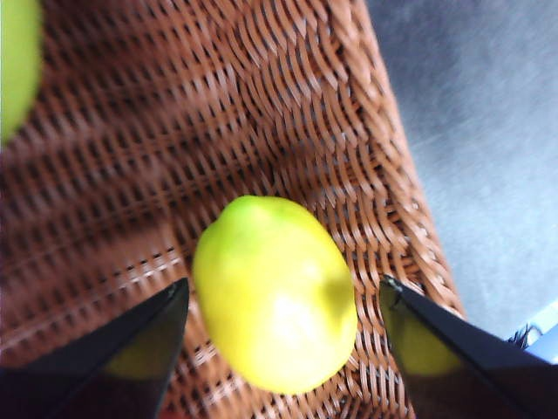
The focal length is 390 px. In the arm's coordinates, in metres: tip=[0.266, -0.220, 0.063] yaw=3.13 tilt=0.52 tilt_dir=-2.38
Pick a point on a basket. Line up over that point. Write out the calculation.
Basket: pixel (174, 131)
Spot straight below the gripper: (285, 290)
Gap right in the image ≈ -0.030 m
Gap up in the image ≈ 0.060 m
Image right, in the arm's axes = (cos(yaw), sin(yaw)) = (cos(3.13), sin(3.13)) = (-1.000, 0.012)
Image up, in the arm's axes = (-sin(yaw), cos(yaw)) = (-0.012, -1.000)
Move = gap right × image right + gap up × image up = -0.030 × (-1.000, 0.012) + 0.060 × (-0.012, -1.000) = (0.029, -0.060) m
Goal = tip + move = (0.266, -0.220) + (0.029, -0.060) = (0.295, -0.280) m
Distance to move = √(0.029² + (-0.060)²) = 0.067 m
Lined up to begin with (within 0.02 m)? 0.067 ≥ 0.02, so no
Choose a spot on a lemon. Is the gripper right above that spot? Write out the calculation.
Lemon: pixel (274, 293)
Spot straight below the gripper: (285, 290)
Gap right in the image ≈ -0.007 m
Gap up in the image ≈ 0.001 m
Image right, in the arm's axes = (cos(yaw), sin(yaw)) = (cos(3.13), sin(3.13)) = (-1.000, 0.012)
Image up, in the arm's axes = (-sin(yaw), cos(yaw)) = (-0.012, -1.000)
Move = gap right × image right + gap up × image up = -0.007 × (-1.000, 0.012) + 0.001 × (-0.012, -1.000) = (0.007, -0.001) m
Goal = tip + move = (0.266, -0.220) + (0.007, -0.001) = (0.273, -0.221) m
Distance to move = √(0.007² + (-0.001)²) = 0.007 m
Lined up (within 0.02 m)? 0.007 < 0.02, so yes
